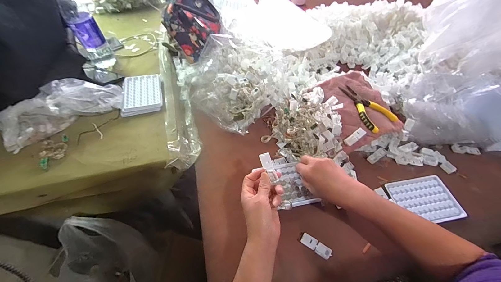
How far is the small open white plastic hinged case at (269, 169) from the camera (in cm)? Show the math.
Edges: (263, 153), (274, 183)
True span parallel to the image plane ≈ 5.9 cm
Span in the image = √((274 − 263)² + (183 − 153)²) = 32 px
Focal length ≈ 220 px
Depth = focal length × true span ÷ span in the image = 220 × 5.9 ÷ 32 = 40.6 cm
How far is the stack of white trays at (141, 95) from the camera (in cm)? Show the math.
Edges: (142, 75), (141, 114)
True span parallel to the image plane ≈ 10.3 cm
Span in the image = √((142 − 141)² + (114 − 75)²) = 39 px
Depth = focal length × true span ÷ span in the image = 220 × 10.3 ÷ 39 = 58.1 cm
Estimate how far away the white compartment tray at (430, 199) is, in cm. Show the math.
Edges: (384, 185), (467, 216)
True span parallel to the image plane ≈ 18.8 cm
Span in the image = √((467 − 384)² + (216 − 185)²) = 89 px
Depth = focal length × true span ÷ span in the image = 220 × 18.8 ÷ 89 = 46.5 cm
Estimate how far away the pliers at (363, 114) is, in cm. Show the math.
Edges: (339, 87), (400, 121)
True span parallel to the image plane ≈ 18.0 cm
Span in the image = √((400 − 339)² + (121 − 87)²) = 70 px
Depth = focal length × true span ÷ span in the image = 220 × 18.0 ÷ 70 = 56.6 cm
